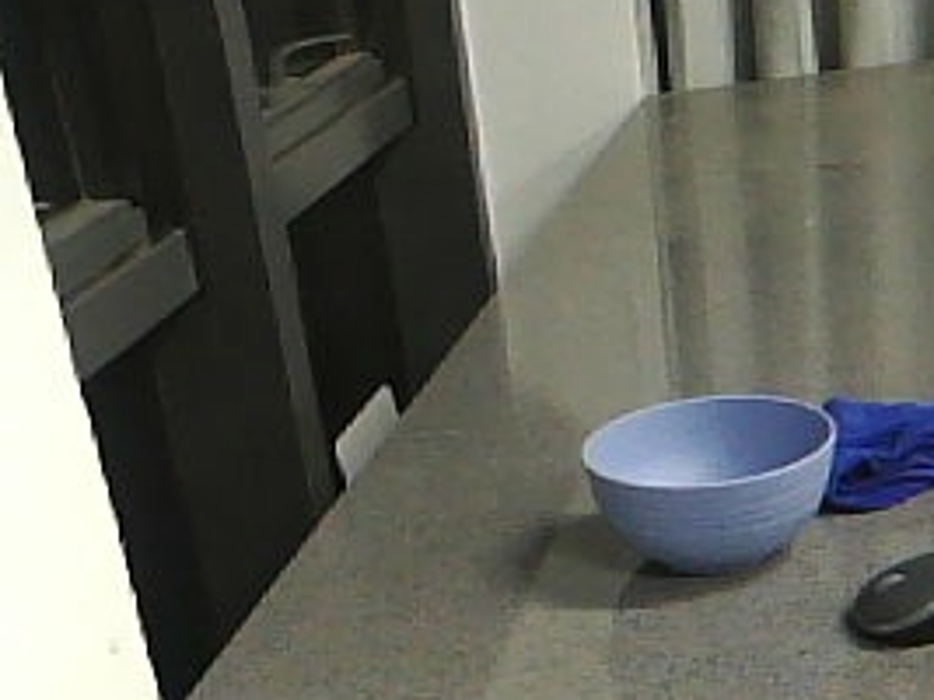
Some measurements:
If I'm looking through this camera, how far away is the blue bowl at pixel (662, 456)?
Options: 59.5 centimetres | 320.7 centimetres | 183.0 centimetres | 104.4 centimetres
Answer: 104.4 centimetres
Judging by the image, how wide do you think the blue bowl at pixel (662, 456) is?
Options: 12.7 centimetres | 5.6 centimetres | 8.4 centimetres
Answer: 12.7 centimetres
